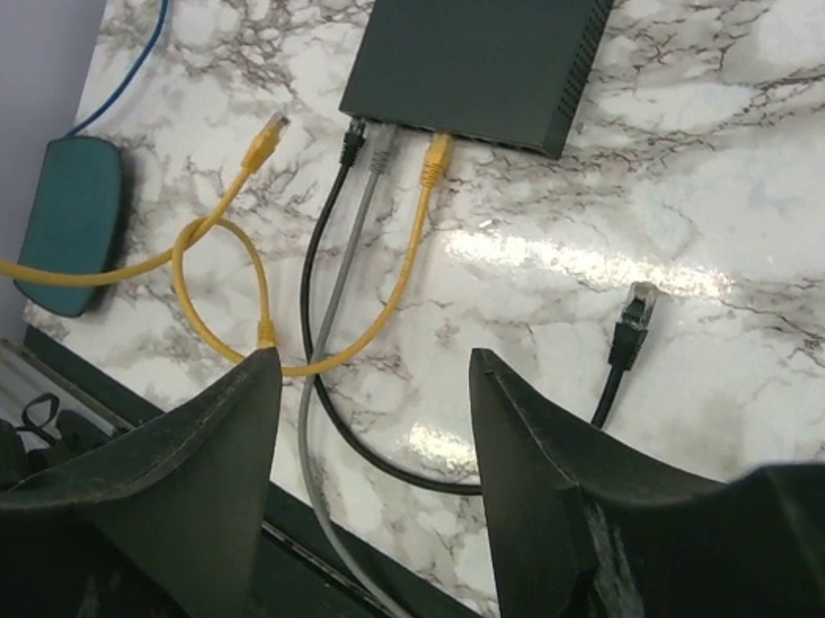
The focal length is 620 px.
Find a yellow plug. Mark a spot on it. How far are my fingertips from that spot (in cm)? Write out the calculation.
Where the fingertips would meet: at (372, 364), depth ≈ 14.9 cm
Yellow plug: at (441, 149), depth ≈ 37.6 cm
Ahead = object depth - fingertip depth = 37.6 - 14.9 = 22.7 cm
Right of the fingertips ≈ 3.3 cm
Down from the fingertips ≈ -10.1 cm
Straight-line distance = √(ahead² + right² + down²) = √(22.7² + 3.3² + (-10.1)²) = 25.1 cm
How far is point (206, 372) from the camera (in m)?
0.502
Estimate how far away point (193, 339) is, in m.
0.517
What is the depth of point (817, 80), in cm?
27.9
